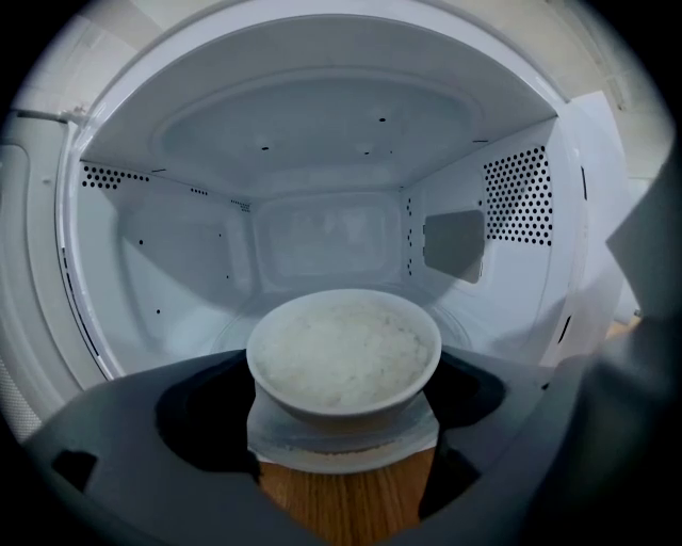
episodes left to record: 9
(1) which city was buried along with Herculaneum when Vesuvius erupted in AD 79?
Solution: Pompeii was buried in that eruption.
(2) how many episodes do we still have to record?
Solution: 9 episodes
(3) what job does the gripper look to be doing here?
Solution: It looks to be moving a bowl of rice into or out of a microwave.
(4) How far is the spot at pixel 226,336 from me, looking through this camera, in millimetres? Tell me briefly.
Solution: Looks like 154 millimeters.
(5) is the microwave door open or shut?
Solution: The microwave door is open.
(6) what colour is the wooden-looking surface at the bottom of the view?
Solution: It's brown.
